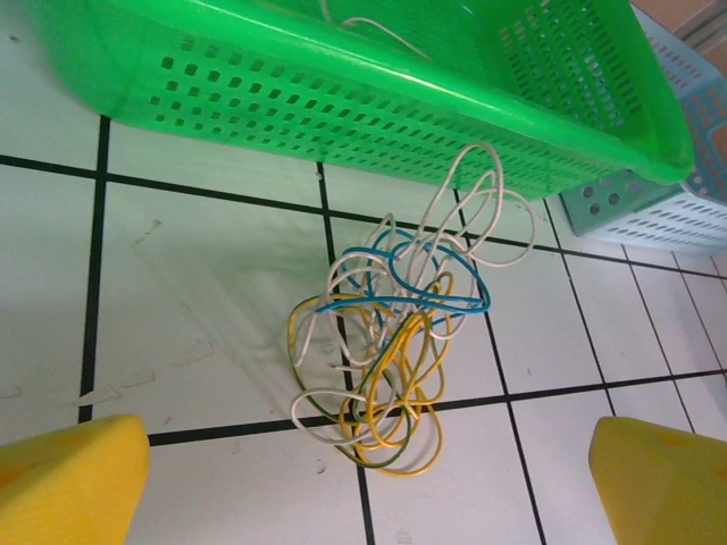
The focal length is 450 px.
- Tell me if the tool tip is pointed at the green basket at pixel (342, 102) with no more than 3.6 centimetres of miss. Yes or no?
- No
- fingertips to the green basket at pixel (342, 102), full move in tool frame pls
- Left by 0.9 centimetres, then up by 5.5 centimetres, then forward by 11.1 centimetres
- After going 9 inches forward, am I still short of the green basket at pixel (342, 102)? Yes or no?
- No
